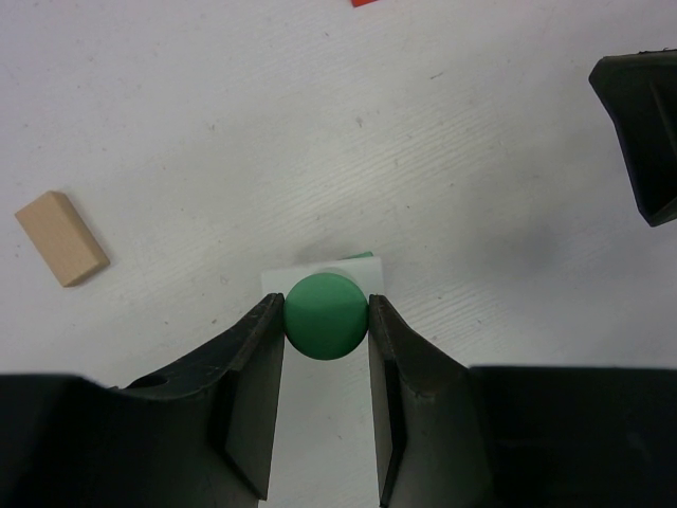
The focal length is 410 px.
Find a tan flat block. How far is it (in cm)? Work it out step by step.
Pixel: (61, 239)
Edges: (36, 199), (88, 277)
Size in pixels = √((88 − 36)² + (277 − 199)²) = 94 px
True size ≈ 6.1 cm
Depth = focal length × true size ÷ size in pixels = 410 × 6.1 ÷ 94 = 26.6 cm
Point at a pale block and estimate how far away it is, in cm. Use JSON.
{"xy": [277, 284], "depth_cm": 19.6}
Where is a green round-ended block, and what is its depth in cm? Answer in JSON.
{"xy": [327, 318], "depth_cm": 13.2}
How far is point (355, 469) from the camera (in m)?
0.284
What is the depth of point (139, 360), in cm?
28.4
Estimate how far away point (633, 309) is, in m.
0.291
